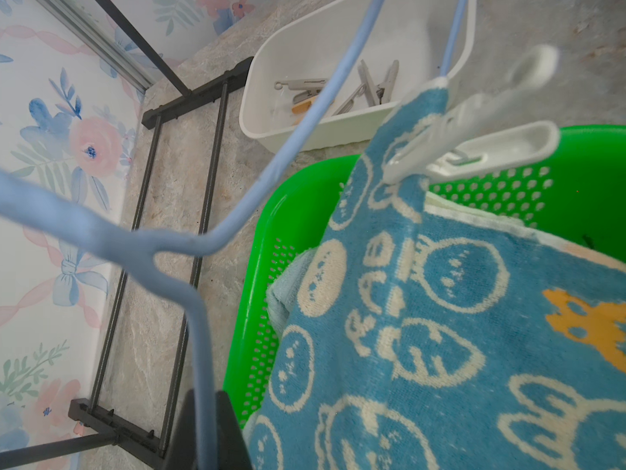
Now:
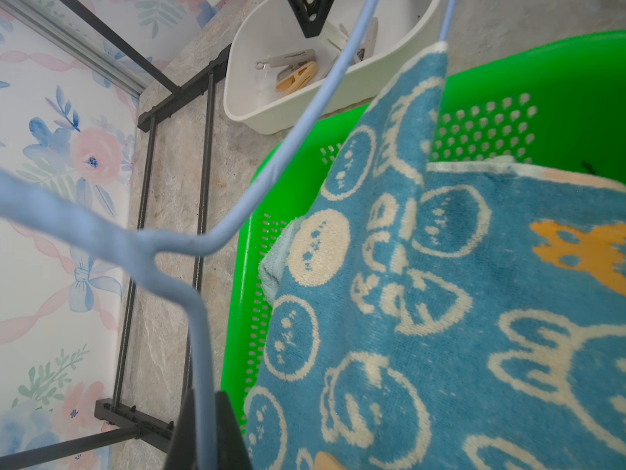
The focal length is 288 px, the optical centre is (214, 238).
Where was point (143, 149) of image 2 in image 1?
[145, 147]
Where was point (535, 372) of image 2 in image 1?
[542, 437]
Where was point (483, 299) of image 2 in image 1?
[495, 359]
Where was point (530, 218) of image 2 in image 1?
[543, 285]
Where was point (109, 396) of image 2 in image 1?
[86, 396]
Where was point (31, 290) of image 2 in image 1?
[15, 278]
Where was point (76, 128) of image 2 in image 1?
[77, 114]
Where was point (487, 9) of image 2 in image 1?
[503, 73]
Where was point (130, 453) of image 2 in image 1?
[103, 458]
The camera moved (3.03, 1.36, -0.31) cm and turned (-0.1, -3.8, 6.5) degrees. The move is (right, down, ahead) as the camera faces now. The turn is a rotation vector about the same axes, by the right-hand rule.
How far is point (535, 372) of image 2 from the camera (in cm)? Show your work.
Same point in image 1: (542, 437)
Lens distortion: small, but non-square pixels can throw off triangulation
Depth ≈ 13.1 cm
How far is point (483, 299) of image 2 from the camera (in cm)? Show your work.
Same point in image 1: (495, 359)
Lens distortion: small, but non-square pixels can throw off triangulation
Depth ≈ 15.0 cm
